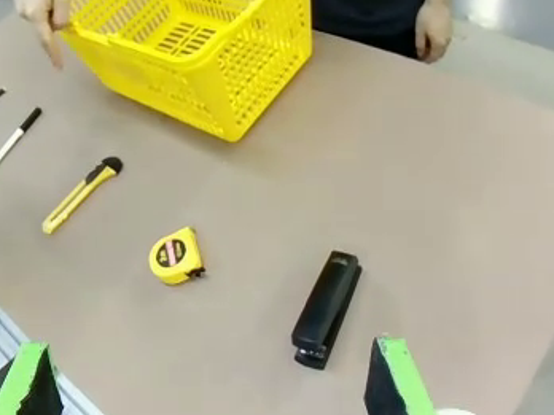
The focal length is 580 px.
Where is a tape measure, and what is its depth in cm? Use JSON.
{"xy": [177, 261], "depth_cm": 65.7}
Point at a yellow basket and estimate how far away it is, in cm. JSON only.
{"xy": [191, 8], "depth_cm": 93.5}
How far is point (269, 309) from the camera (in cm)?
60.8
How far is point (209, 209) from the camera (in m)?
0.716
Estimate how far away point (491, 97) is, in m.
0.668
